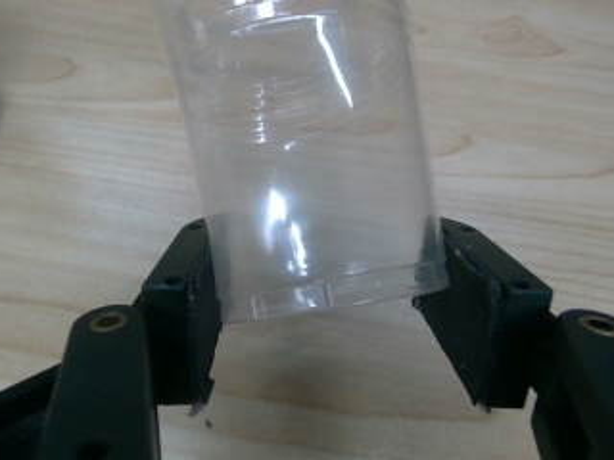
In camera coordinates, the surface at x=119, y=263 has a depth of 0.14m.
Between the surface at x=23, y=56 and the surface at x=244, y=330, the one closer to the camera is the surface at x=244, y=330.
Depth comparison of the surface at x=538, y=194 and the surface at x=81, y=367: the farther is the surface at x=538, y=194.
